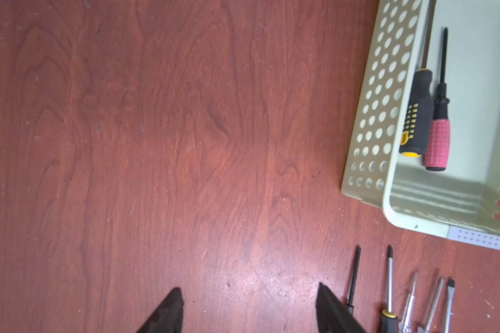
* **the black-and-yellow screwdriver near (387, 331) side-to-side offset from the fingertips:** 164 millimeters right
* **Up or down in image to aim the gripper at the black-and-yellow screwdriver near (387, 331):** down
